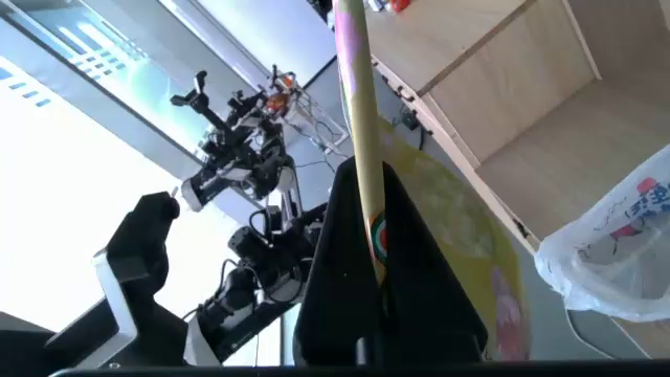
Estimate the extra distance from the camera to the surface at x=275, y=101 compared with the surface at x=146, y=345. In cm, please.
233.1 centimeters
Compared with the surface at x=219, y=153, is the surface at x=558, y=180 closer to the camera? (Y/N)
Y
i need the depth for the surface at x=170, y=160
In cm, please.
297.2 centimeters
